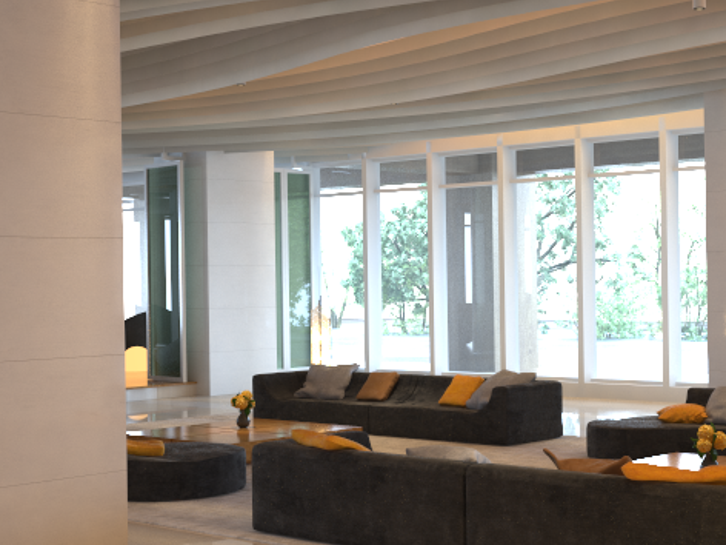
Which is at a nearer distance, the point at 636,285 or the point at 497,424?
the point at 497,424

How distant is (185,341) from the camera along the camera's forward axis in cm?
2007

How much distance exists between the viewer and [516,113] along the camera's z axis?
16.1m

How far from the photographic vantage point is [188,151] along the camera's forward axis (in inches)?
785

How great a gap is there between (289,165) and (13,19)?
50.2 ft

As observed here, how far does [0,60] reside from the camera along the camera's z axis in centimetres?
710

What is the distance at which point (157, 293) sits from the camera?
2061 centimetres

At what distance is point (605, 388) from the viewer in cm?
1793

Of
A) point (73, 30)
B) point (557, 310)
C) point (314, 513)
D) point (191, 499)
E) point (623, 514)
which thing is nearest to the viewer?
point (623, 514)

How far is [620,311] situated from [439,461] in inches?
418

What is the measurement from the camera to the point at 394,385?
15023mm

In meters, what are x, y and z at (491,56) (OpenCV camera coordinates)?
(1.20, -2.02, 12.71)

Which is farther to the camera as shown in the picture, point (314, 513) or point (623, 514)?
point (314, 513)

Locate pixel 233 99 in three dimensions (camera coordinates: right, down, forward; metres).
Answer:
(-1.46, -1.97, 15.86)

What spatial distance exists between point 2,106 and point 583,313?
1214 centimetres

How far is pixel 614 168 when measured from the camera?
18058 mm

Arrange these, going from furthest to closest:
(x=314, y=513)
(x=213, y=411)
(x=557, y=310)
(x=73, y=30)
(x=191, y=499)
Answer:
(x=557, y=310)
(x=213, y=411)
(x=191, y=499)
(x=314, y=513)
(x=73, y=30)

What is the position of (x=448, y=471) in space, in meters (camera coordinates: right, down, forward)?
(0.48, 1.13, 7.70)

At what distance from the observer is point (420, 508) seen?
785 cm

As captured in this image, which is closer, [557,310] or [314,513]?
[314,513]

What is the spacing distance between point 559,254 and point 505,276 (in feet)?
2.91

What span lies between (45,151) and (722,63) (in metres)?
7.39

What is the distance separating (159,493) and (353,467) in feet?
8.35
